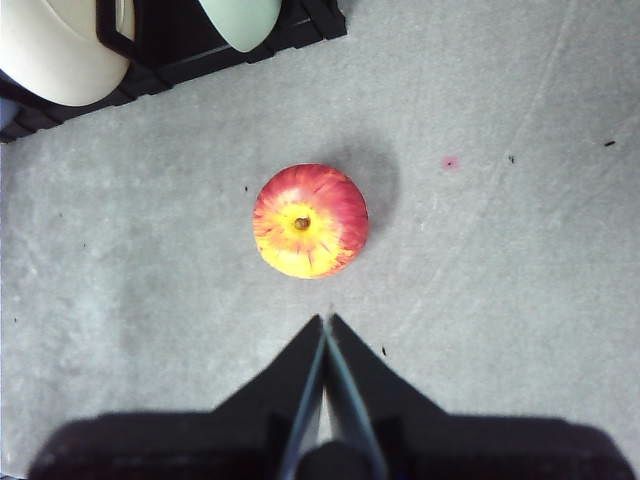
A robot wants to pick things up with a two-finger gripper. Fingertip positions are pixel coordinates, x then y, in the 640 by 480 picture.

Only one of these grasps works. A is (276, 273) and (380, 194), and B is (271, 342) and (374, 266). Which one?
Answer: A

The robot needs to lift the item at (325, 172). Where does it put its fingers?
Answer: [[303, 289], [333, 155]]

